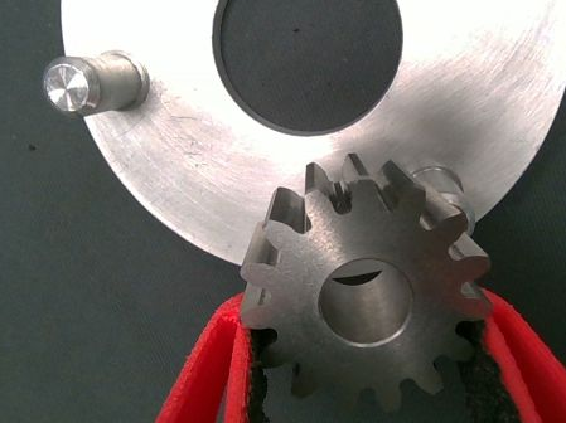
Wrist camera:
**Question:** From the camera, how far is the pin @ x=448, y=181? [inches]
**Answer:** The camera is 4.8in from the pin @ x=448, y=181.

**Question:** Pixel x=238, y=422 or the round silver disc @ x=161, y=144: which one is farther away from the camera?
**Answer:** It would be the round silver disc @ x=161, y=144.

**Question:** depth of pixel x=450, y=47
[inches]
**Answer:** 4.8in or so.

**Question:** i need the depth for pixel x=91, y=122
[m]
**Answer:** 0.142m.

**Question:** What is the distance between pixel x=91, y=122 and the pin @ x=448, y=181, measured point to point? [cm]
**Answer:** ~10.1cm

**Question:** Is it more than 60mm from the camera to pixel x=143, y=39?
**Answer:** Yes

